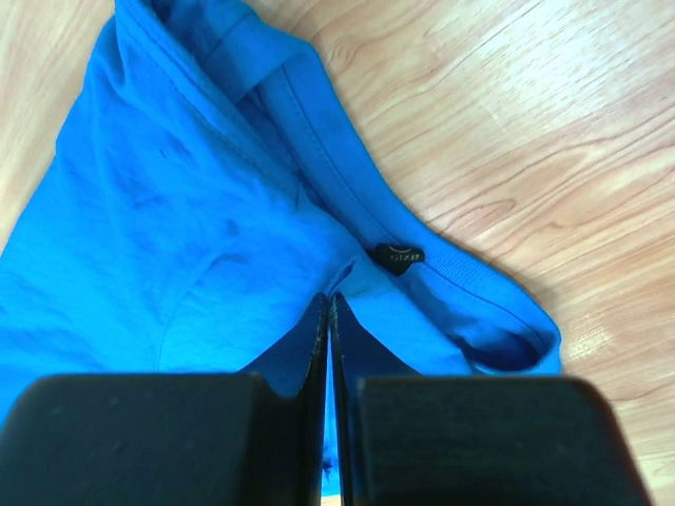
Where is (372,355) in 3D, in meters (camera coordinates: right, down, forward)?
(0.009, 0.023, 0.091)

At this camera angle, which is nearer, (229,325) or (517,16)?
(517,16)

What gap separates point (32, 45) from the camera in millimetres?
134

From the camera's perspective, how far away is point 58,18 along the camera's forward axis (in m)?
0.128

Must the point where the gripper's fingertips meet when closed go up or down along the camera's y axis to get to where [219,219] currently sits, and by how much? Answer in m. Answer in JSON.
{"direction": "up", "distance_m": 0.032}

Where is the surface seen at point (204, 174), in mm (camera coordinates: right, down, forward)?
(-43, -25, 135)

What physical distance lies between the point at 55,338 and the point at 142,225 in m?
0.107

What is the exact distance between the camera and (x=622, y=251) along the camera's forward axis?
5.85 inches

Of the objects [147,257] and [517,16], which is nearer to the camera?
[517,16]

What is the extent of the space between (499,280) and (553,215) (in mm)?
31

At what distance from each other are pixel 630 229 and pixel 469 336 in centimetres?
7.3

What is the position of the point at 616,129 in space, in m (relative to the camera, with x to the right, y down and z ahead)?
(0.087, -0.038, 0.124)

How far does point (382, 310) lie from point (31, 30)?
0.156 m

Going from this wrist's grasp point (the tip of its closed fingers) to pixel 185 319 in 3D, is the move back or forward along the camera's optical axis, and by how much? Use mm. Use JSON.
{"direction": "forward", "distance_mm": 32}

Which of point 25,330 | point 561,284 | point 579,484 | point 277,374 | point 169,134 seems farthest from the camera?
point 25,330

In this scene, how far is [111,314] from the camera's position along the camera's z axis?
7.55 inches

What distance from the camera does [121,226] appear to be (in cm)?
15.6

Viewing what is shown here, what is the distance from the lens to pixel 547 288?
0.163 metres

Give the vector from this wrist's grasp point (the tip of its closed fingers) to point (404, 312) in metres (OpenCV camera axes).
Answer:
(0.030, 0.004, 0.016)

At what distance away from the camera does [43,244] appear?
174mm

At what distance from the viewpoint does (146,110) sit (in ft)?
0.415

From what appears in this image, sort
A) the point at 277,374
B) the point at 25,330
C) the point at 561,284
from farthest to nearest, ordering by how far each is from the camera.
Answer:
the point at 25,330 > the point at 561,284 > the point at 277,374

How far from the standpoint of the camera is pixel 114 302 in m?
0.186

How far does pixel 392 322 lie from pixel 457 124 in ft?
0.266

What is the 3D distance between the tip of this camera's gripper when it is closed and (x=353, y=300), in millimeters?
16

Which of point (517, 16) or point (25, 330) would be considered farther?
point (25, 330)

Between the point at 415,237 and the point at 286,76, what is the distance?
72 millimetres
